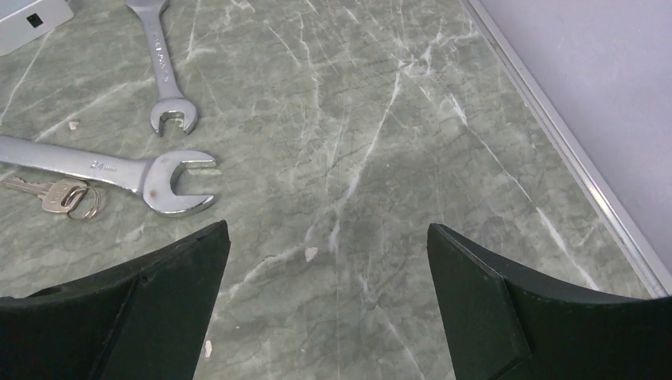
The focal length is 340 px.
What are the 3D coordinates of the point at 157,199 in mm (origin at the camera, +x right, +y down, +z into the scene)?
(-115, 7, 212)

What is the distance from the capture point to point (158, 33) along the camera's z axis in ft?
0.94

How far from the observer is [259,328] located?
18.7 cm

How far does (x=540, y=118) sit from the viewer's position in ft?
0.89

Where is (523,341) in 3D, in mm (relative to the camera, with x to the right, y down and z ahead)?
(38, 32, 71)

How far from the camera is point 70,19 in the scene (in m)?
0.29

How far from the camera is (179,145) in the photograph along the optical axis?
239 mm

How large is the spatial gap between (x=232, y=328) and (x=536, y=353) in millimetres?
160

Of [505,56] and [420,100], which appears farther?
[505,56]

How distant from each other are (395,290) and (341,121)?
0.13 meters

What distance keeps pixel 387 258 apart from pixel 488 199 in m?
0.08

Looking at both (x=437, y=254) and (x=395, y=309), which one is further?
(x=395, y=309)

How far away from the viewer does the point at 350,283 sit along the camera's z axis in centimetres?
20.1

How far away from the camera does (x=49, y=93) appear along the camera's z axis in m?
0.25

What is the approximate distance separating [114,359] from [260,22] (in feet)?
0.97

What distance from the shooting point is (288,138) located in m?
0.25

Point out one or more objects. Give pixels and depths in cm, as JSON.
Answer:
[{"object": "large wrench", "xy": [119, 170], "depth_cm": 22.2}, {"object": "small wrench", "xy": [162, 67], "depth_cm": 26.8}, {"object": "loose small key", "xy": [55, 195], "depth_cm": 21.5}]

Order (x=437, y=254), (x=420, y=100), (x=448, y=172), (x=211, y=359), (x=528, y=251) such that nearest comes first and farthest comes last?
(x=437, y=254) < (x=211, y=359) < (x=528, y=251) < (x=448, y=172) < (x=420, y=100)
